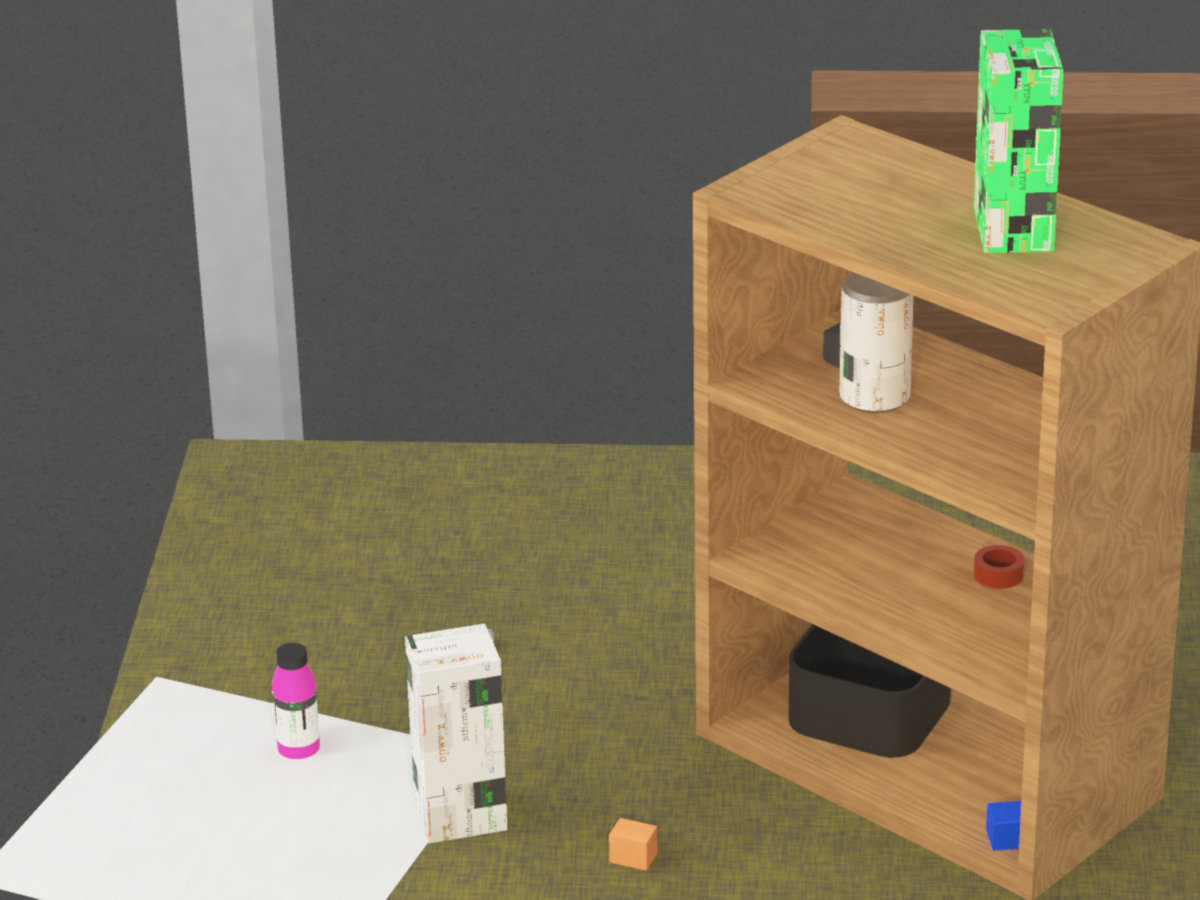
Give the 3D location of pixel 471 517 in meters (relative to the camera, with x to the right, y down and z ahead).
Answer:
(-0.142, 0.074, 3.926)

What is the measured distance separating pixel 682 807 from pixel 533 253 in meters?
2.683

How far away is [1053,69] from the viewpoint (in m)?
3.055

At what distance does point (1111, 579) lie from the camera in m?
3.228

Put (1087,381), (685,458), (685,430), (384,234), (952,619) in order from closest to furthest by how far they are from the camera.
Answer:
(1087,381)
(952,619)
(685,458)
(685,430)
(384,234)

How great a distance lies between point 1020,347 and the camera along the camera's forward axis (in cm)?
501.1

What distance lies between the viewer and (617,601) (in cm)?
377.6

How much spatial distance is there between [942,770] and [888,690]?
141 mm

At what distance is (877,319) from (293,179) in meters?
3.188

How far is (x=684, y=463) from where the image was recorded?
13.178 ft

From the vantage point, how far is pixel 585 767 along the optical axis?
11.548 feet

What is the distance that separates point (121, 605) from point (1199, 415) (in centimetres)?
156.6

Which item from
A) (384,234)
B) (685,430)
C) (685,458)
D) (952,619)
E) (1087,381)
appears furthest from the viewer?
(384,234)

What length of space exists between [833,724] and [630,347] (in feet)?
7.559

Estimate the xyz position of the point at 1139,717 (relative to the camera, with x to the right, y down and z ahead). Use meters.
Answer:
(0.509, 0.253, 3.364)

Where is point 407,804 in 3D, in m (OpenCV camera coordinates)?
(-0.188, 0.346, 3.472)

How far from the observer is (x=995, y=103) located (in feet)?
10.071

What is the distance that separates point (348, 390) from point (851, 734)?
2.282m

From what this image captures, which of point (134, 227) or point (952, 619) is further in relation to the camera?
point (134, 227)

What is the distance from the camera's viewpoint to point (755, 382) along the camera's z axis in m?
3.349

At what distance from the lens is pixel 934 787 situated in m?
3.452

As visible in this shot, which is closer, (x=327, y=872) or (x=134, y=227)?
(x=327, y=872)

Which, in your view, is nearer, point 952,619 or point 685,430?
point 952,619
